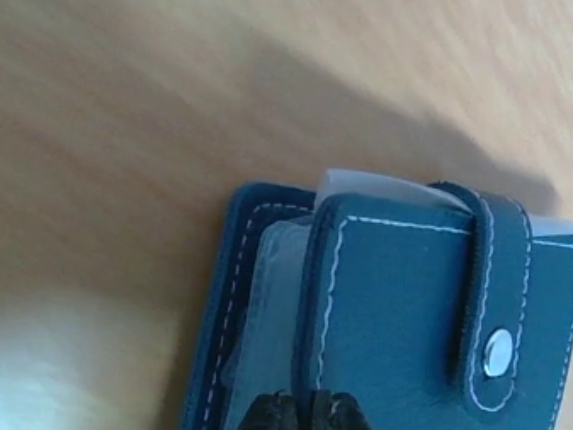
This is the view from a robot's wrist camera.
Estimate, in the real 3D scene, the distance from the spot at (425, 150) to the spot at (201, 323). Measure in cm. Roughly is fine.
approximately 6 cm
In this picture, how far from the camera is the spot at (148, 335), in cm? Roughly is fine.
approximately 11 cm
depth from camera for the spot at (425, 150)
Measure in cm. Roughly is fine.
approximately 14 cm
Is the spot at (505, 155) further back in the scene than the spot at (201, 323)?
yes
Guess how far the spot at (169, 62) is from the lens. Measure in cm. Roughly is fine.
approximately 10 cm
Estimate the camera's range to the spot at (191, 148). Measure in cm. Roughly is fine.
approximately 10 cm
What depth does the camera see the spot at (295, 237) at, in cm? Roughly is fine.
approximately 10 cm
